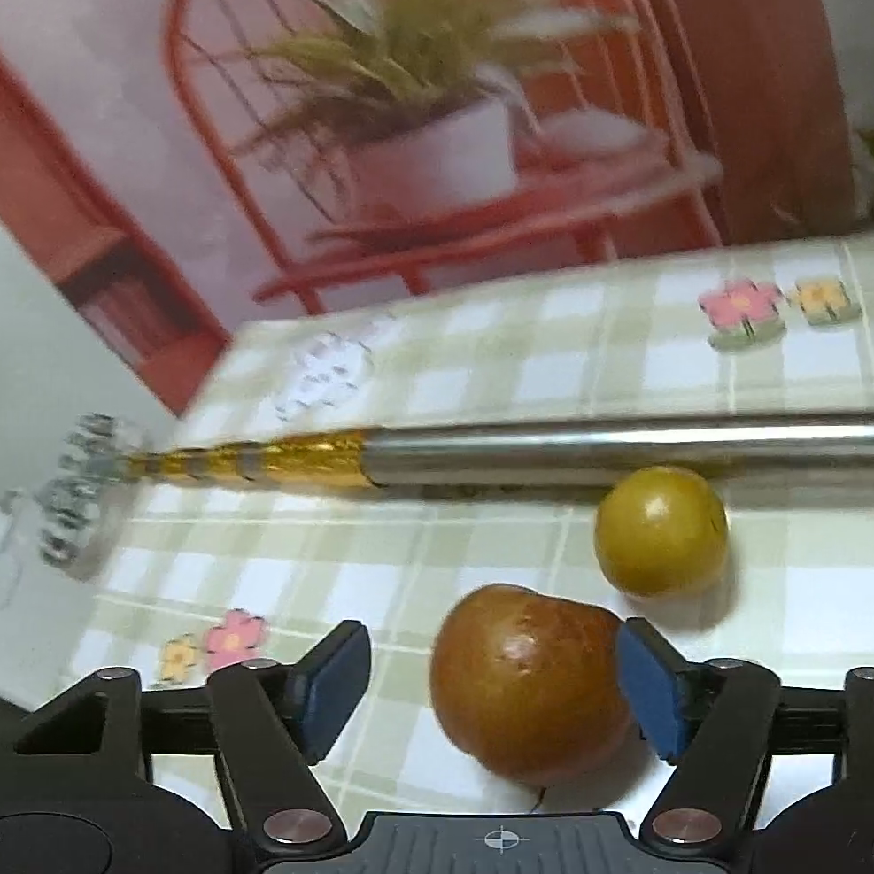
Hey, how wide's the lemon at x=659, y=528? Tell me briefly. roughly 4.4 cm
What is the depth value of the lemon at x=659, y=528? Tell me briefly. Close to 20.2 cm.
